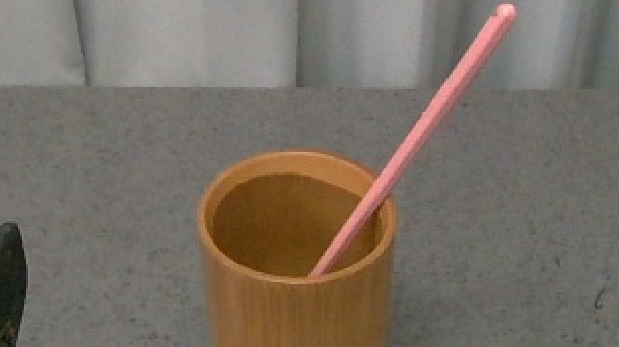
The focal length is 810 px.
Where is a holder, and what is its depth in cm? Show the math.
Location: (297, 339)
Endpoints: (210, 317), (388, 317)
Size in the image = 388 - 210 = 178 px
Real size ≈ 7.4 cm
Distance from the camera = focal length · real size / size in the image = 810 · 7.4 / 178 = 33.7 cm
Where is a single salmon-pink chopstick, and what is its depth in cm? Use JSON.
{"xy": [419, 139], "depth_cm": 31.8}
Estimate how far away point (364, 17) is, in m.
0.651
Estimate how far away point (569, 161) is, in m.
0.570
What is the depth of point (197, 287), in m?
0.467
